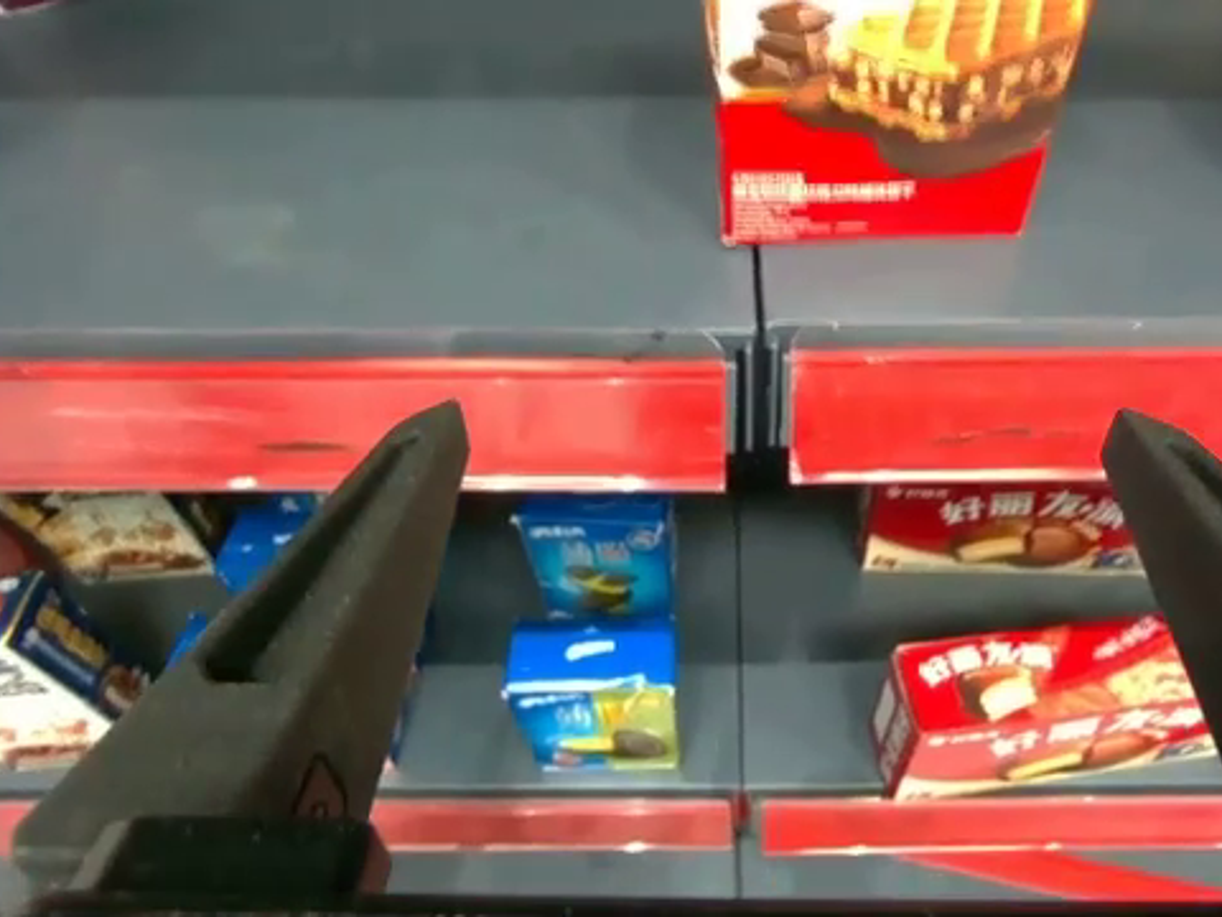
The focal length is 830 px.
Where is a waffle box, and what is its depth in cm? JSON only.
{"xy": [892, 98], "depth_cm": 22.6}
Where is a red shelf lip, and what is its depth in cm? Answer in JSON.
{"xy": [586, 421], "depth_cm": 24.4}
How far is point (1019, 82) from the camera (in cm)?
22.4
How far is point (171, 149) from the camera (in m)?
0.305
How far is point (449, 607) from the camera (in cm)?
64.7
